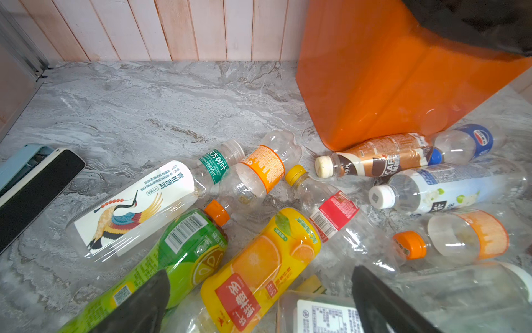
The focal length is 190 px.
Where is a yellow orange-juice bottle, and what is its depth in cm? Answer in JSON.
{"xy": [239, 294], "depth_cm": 16.6}
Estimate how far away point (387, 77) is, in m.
0.210
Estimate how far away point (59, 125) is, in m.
0.323
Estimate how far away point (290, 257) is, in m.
0.186
